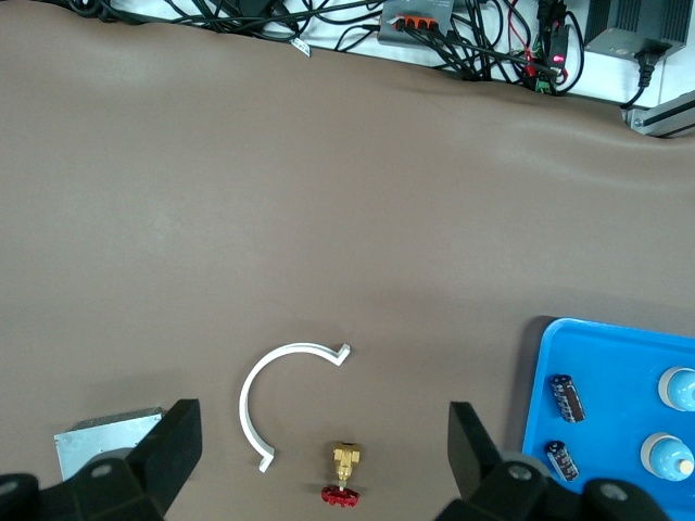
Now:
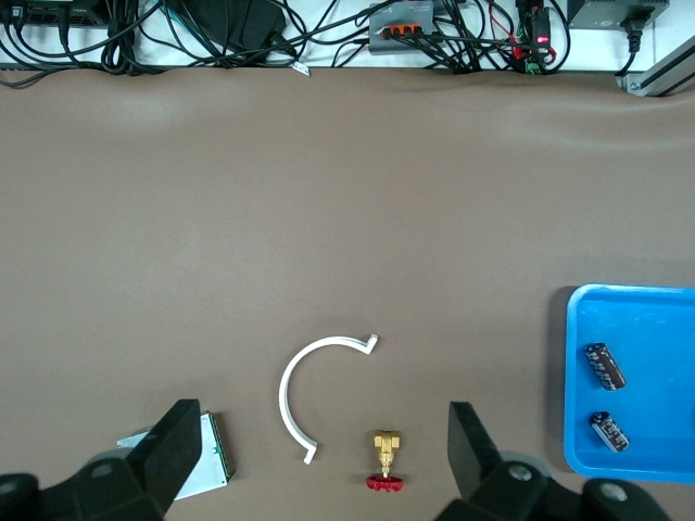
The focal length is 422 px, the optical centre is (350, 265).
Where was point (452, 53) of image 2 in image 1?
[464, 57]
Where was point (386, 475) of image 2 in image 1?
[342, 489]
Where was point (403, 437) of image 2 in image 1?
[363, 451]
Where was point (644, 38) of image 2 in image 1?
[655, 74]
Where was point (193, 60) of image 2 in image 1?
[179, 15]
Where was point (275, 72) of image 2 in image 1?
[272, 45]
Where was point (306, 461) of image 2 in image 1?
[261, 469]
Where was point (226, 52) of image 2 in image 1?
[219, 14]
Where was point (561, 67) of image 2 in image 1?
[571, 90]
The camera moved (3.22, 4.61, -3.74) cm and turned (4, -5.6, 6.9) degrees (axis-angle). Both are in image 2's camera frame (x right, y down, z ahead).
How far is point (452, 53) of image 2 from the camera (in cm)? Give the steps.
Match in image 1: (464, 57)
Lens distortion: small
Corrected for the turn = (464, 57) rotated by (-4, 5.6, -6.9) degrees = (481, 73)
Disparity in x = 481 - 452 = 29 px
Pixels from centre = 481 - 350 = 131 px
Depth = (focal length * move right - pixels from centre * move ahead) / disparity = (422 * 3.22 - 131 * (-3.74)) / 29 = (1358.84 - (-489.94)) / 29 = 1848.78 / 29 = 63.8 cm
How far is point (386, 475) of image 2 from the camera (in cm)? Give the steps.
Match in image 1: (342, 489)
Lens distortion: small
Corrected for the turn = (342, 489) rotated by (-4, 5.6, -6.9) degrees = (414, 527)
Disparity in y = 527 - 475 = 52 px
Pixels from centre = 527 - 265 = 262 px
Depth = (focal length * move down - pixels from centre * move ahead) / disparity = (422 * 4.61 - 262 * (-3.74)) / 52 = (1945.42 - (-979.88)) / 52 = 2925.3 / 52 = 56.3 cm
